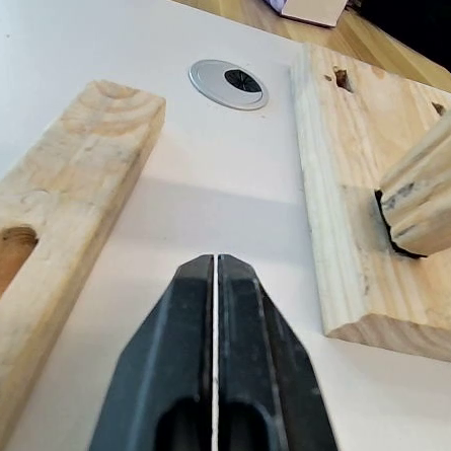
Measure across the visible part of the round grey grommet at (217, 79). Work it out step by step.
Real size ~ 5.9 cm
Edge pixels: (191, 66), (265, 103)
Size in pixels = sqrt((265 - 191)**2 + (103 - 66)**2) = 83 px
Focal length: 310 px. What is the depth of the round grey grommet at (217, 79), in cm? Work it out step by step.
Distance = focal length * real size / size in pixels = 310 * 5.9 / 83 = 22.0 cm
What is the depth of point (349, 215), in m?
0.13
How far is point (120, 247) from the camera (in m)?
0.12
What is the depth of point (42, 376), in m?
0.09
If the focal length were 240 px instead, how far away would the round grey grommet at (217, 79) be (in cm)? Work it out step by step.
Distance = focal length * real size / size in pixels = 240 * 5.9 / 83 = 17.1 cm
